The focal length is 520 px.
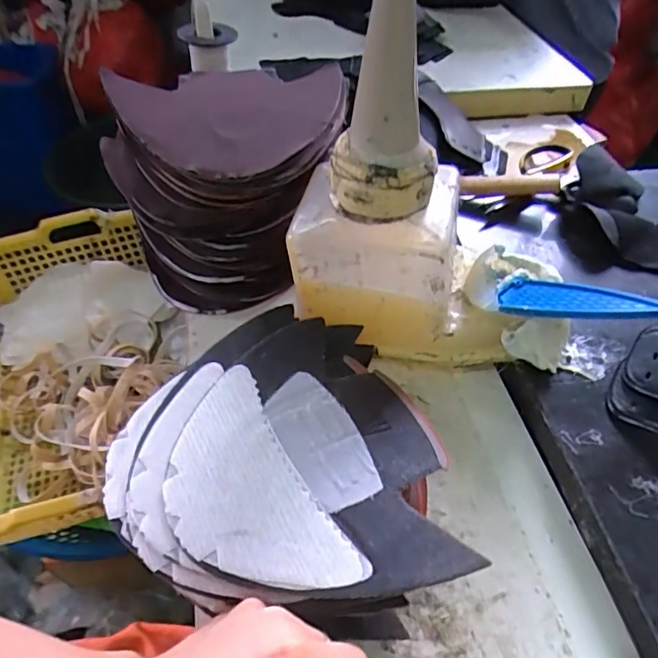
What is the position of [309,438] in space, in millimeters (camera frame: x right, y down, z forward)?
(-12, 69, 327)

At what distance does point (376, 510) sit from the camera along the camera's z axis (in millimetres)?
305

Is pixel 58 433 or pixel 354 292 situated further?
pixel 58 433

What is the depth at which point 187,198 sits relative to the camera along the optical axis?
1.320 feet

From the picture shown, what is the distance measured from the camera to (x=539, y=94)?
2.531ft

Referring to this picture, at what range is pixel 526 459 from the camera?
39.4cm

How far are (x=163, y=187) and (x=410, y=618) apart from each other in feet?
1.148

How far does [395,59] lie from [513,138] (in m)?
0.496

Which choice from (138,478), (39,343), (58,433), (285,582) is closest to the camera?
(285,582)

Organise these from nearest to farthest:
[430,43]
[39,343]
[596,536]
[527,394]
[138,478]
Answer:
[138,478] < [596,536] < [527,394] < [39,343] < [430,43]

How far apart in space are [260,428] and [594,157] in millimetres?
483

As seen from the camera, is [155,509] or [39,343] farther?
[39,343]

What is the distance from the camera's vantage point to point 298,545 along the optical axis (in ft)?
0.933

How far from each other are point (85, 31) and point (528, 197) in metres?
1.414

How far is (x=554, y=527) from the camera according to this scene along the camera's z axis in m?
0.361

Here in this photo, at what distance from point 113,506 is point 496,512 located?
0.832 feet

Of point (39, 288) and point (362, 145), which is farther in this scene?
point (39, 288)

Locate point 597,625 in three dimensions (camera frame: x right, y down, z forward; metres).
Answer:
(0.166, 0.183, 0.322)

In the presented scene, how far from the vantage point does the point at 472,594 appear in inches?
12.82

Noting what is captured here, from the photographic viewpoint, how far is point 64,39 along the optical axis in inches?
58.91

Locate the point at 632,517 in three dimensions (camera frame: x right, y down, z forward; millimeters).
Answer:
(198, 123, 340)

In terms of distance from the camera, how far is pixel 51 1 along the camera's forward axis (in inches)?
56.95
